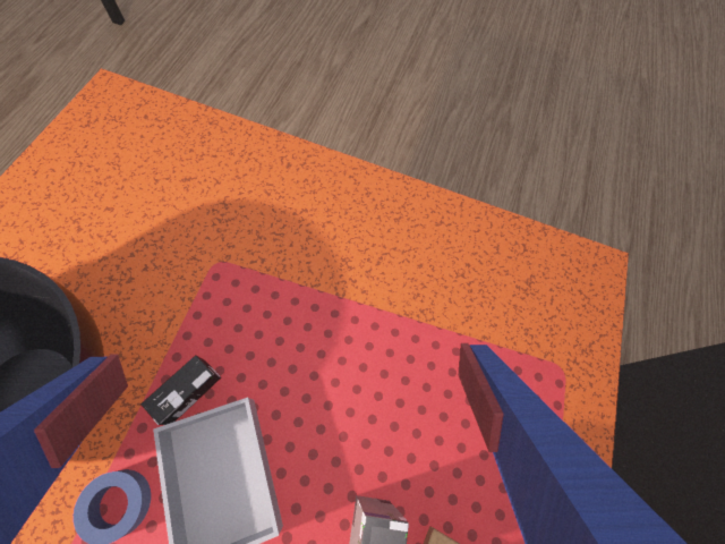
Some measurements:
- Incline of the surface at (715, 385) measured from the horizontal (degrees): 90
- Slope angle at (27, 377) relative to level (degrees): 0
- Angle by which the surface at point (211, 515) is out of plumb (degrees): 90
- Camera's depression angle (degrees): 67
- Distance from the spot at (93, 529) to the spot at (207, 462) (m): 0.10
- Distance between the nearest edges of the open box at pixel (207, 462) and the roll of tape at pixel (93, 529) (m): 0.02
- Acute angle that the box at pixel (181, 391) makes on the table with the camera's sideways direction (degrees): 47
